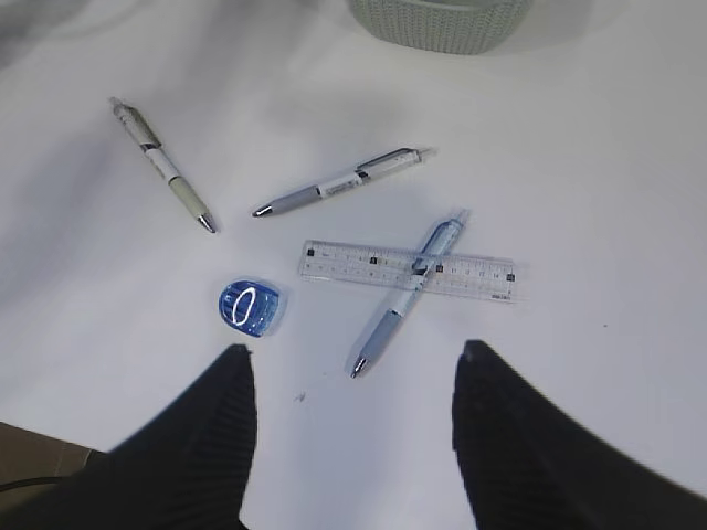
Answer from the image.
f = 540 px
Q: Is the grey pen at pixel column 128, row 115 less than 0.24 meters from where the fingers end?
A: No.
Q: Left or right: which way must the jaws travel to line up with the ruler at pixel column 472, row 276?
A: right
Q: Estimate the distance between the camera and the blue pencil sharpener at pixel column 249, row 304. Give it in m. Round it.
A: 0.39
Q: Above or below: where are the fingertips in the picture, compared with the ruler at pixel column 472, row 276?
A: Below.
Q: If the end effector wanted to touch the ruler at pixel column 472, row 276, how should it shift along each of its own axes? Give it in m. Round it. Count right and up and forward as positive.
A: (0.09, -0.11, 0.25)
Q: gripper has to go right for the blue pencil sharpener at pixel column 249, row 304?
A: No.
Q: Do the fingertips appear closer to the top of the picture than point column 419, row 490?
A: Yes.
